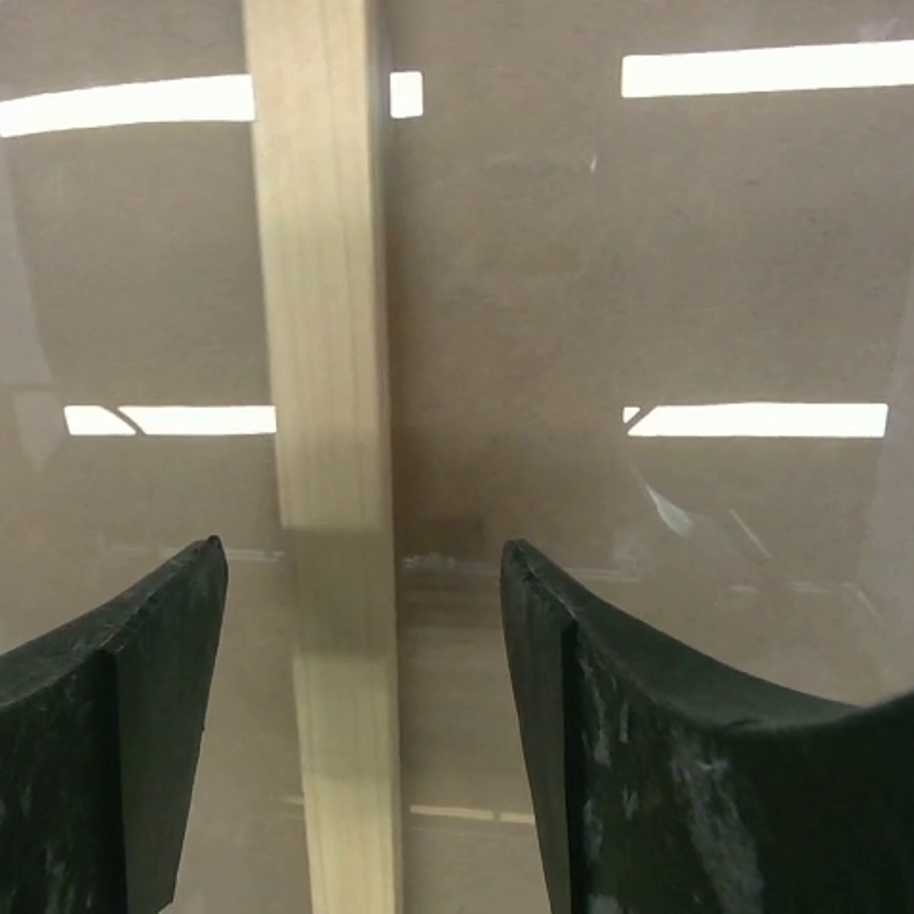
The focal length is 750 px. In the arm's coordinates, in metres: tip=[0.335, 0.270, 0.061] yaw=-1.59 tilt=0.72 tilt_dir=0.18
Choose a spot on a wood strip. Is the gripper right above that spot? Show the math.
Wood strip: pixel (313, 58)
Spot straight below the gripper: (366, 551)
Error right in the picture ≈ -0.005 m
Error up in the picture ≈ 0.092 m
Picture right, in the arm's axes = (cos(yaw), sin(yaw)) = (cos(-1.59), sin(-1.59)) = (-0.019, -1.000)
Picture up, in the arm's axes = (-sin(yaw), cos(yaw)) = (1.000, -0.019)
Move = error right × picture right + error up × picture up = -0.005 × (-0.019, -1.000) + 0.092 × (1.000, -0.019) = (0.092, 0.003) m
Goal = tip + move = (0.335, 0.270) + (0.092, 0.003) = (0.427, 0.273) m
Length of the move = √(0.092² + 0.003²) = 0.092 m
Lined up (within 0.02 m)? 0.092 ≥ 0.02, so no
